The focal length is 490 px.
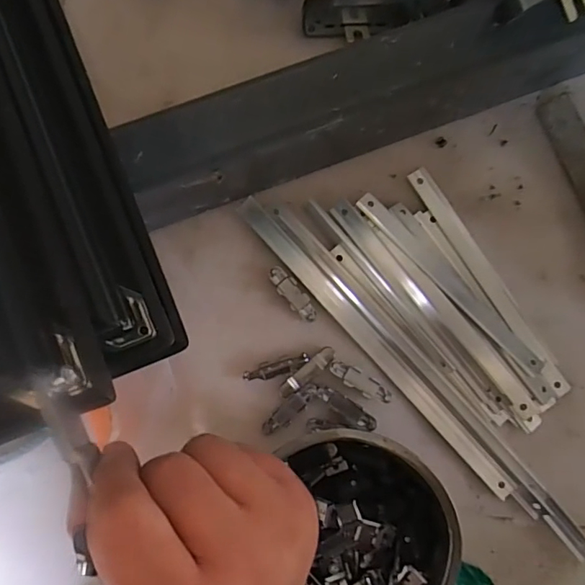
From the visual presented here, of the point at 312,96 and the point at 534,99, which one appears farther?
the point at 534,99

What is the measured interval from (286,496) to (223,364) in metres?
0.255

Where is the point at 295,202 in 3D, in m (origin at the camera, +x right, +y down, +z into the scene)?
(0.002, -0.085, 0.457)

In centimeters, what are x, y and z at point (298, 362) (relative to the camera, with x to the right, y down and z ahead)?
(0.6, 6.3, 43.7)

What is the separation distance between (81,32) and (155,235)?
0.676 ft

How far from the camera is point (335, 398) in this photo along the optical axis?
0.432 metres

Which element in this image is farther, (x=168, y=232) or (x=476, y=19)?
(x=168, y=232)

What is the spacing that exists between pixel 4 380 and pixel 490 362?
38.0 cm

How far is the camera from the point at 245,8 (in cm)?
47.5

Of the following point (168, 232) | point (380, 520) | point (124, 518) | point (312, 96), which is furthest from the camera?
point (168, 232)

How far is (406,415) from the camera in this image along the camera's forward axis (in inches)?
17.08

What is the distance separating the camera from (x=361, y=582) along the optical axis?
0.399m

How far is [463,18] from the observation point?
1.238ft

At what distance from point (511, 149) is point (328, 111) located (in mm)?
210

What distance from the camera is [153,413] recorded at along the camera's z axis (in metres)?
0.426

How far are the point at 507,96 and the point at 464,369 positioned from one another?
0.263 meters

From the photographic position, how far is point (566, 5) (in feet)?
1.177

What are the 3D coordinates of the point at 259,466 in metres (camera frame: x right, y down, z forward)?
(-0.013, 0.070, 0.197)

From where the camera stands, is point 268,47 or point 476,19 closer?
point 476,19

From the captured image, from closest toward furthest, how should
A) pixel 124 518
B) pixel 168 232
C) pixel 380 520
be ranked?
pixel 124 518, pixel 380 520, pixel 168 232

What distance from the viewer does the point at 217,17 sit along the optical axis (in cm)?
47.5

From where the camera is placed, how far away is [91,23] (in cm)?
46.3

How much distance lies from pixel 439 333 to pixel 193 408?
23.0 centimetres
